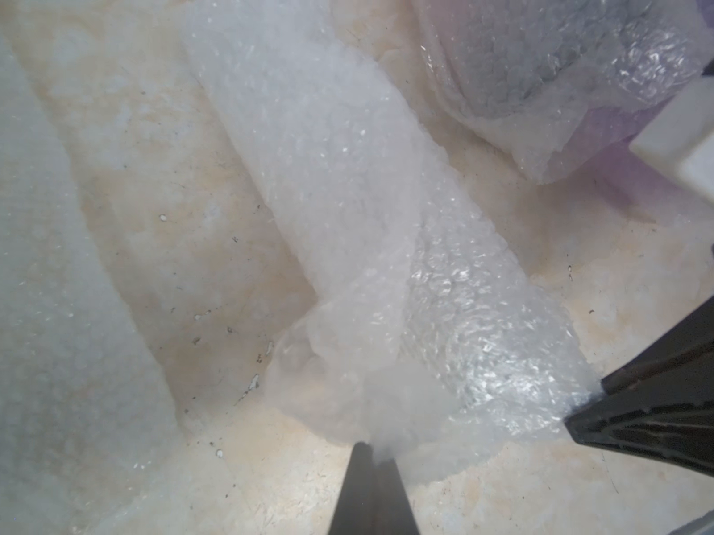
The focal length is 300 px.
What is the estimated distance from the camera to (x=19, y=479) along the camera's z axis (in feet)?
0.497

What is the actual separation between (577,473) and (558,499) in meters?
0.023

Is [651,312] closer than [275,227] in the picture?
No

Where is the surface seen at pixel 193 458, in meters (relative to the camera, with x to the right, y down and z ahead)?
(-0.095, 0.104, 0.172)

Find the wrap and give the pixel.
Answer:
[341, 194]

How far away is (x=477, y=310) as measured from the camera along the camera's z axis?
12.8 cm

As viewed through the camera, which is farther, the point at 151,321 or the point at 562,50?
the point at 151,321

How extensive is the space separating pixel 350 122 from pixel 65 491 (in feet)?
0.764

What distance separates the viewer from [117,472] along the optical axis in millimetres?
163

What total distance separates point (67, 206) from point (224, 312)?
0.109 meters

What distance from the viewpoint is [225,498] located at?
0.172m

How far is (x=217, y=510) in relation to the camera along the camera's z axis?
0.170 m

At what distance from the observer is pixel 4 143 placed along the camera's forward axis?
17.7 centimetres

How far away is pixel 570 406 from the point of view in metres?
0.126

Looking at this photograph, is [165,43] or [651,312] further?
[651,312]

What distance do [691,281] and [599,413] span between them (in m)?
0.244

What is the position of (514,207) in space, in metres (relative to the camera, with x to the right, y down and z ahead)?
(0.124, -0.044, 0.238)

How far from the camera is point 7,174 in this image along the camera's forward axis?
175mm
